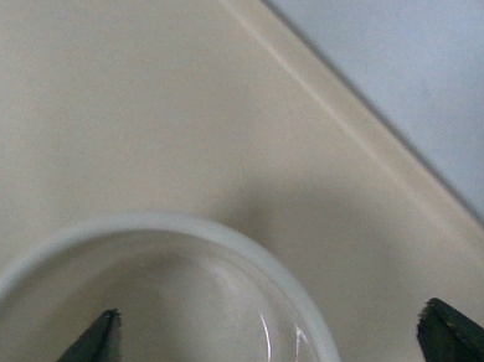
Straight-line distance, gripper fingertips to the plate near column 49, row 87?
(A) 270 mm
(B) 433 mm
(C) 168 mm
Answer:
C
